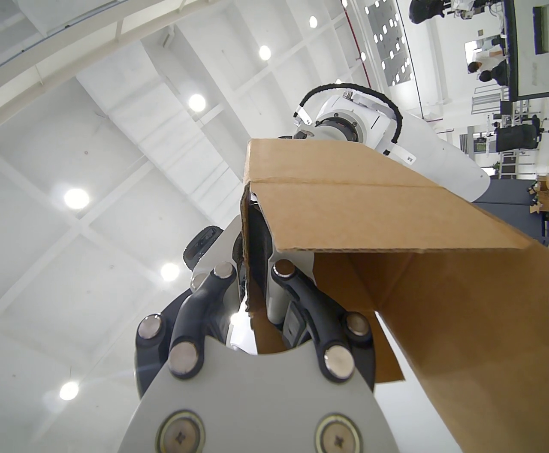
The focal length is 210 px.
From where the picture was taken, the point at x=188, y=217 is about 3.74 metres away.
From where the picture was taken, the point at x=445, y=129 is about 6.51 metres away.
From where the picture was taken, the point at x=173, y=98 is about 3.32 metres away.
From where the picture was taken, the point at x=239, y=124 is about 4.16 metres away.
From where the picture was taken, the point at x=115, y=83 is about 2.86 metres away.
